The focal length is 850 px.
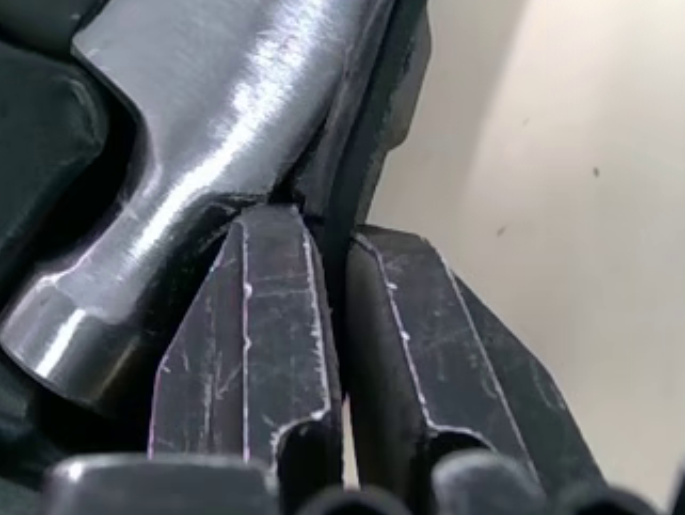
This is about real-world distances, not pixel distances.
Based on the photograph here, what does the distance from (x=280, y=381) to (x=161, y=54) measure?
0.158 feet

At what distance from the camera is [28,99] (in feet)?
0.31

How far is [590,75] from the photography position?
13.3cm

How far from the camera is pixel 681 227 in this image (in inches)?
5.02

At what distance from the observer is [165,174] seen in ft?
0.31

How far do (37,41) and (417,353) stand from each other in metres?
0.06

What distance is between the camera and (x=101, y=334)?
92mm

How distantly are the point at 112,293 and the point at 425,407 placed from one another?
0.04 m

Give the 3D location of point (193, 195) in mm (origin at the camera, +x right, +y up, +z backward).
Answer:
(-17, 7, -93)

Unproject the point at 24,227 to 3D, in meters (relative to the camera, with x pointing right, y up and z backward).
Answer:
(-0.036, 0.003, -0.093)

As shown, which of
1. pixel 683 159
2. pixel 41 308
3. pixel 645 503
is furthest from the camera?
pixel 683 159

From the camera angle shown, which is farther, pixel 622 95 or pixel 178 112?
pixel 622 95

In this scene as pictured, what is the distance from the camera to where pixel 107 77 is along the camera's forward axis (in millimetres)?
94

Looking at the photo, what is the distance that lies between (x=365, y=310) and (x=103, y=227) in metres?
0.03

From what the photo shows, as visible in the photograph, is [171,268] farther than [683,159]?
No

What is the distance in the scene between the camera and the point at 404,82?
0.11 metres

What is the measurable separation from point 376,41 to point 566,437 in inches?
2.03

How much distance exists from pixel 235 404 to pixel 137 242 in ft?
0.12

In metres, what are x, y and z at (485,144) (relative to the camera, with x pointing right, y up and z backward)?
(0.022, 0.018, -0.133)

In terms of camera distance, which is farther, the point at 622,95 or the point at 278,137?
the point at 622,95

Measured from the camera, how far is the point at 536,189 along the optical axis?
13.1cm

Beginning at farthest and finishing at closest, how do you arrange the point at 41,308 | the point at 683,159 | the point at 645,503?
the point at 683,159 → the point at 41,308 → the point at 645,503

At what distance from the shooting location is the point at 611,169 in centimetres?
13.0
